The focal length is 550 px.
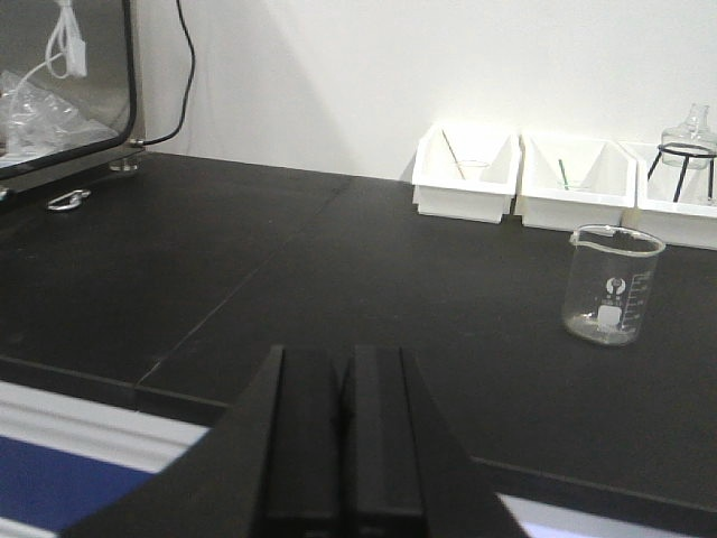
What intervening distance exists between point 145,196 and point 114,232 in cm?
16.5

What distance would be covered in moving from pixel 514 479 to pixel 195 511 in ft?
1.17

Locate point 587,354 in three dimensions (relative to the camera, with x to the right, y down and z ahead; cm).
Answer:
(21.8, 10.3, 50.8)

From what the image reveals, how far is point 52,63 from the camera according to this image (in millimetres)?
856

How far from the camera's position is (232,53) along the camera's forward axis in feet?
3.52

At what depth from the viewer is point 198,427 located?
1.376 ft

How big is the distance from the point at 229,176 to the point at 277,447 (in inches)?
38.55

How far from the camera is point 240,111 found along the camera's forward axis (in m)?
1.11

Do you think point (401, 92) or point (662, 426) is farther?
point (401, 92)

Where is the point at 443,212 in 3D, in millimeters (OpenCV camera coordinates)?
(151, -48, 880)

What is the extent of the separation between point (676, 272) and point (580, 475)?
1.402ft

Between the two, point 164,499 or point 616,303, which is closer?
point 164,499

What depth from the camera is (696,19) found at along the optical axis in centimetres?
89.3

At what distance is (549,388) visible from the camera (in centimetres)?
45.7

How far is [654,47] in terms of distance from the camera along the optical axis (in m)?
0.92

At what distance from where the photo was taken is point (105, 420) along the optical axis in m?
0.44

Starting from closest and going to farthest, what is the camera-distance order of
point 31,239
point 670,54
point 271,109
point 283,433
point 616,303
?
1. point 283,433
2. point 616,303
3. point 31,239
4. point 670,54
5. point 271,109

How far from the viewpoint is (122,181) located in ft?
3.17

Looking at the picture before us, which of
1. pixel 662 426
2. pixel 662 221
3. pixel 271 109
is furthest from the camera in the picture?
pixel 271 109

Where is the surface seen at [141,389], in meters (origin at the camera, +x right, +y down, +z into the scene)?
(-0.159, 0.113, 0.426)

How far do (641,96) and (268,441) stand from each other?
3.426 feet

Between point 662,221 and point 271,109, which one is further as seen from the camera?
point 271,109

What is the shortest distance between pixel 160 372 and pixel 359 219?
0.45 metres
